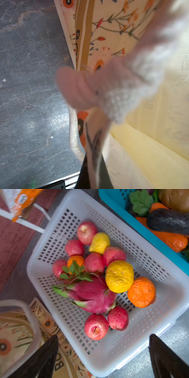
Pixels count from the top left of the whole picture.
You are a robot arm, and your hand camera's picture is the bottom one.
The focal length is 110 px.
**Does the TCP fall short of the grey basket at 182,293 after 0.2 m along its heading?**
nope

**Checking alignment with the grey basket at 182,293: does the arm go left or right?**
right

